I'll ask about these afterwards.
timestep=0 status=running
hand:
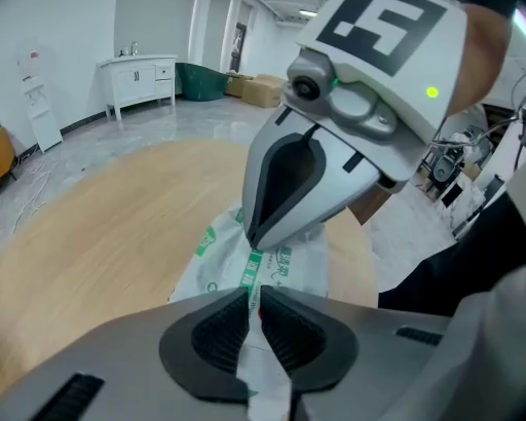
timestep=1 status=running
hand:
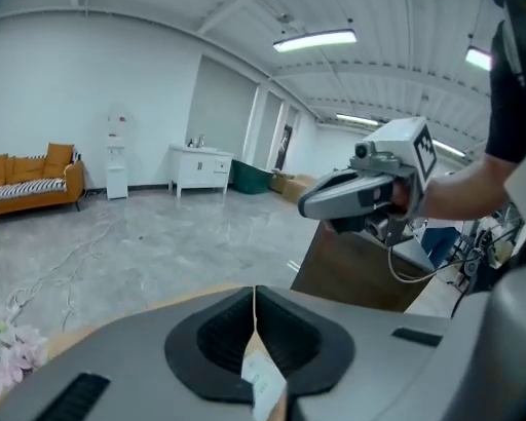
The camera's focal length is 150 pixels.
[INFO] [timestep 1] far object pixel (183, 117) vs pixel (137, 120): Pixel (183, 117).
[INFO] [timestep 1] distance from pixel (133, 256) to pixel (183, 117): 2.4 meters.
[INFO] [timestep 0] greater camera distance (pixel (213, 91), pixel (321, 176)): Pixel (213, 91).
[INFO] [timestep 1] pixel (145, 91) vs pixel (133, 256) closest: Pixel (133, 256).
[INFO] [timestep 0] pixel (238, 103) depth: 2.7 meters.
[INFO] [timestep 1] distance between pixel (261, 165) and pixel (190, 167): 2.4 meters.
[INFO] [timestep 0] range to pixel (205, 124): 1.6 meters.
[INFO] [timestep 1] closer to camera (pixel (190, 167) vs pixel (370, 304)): Pixel (370, 304).
